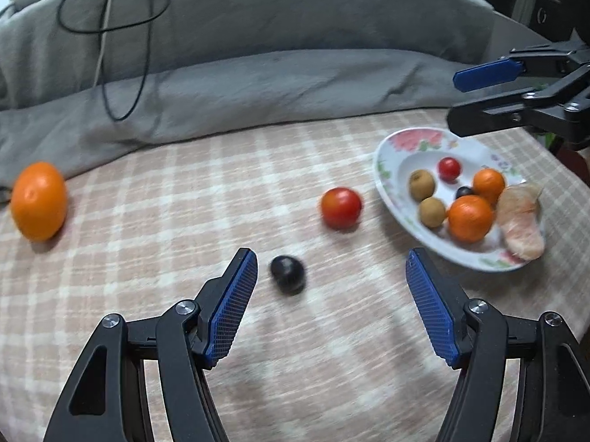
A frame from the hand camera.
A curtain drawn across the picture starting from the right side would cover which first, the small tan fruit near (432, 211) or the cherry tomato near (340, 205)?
The small tan fruit
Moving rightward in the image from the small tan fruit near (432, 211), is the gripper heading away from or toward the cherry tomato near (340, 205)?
Away from
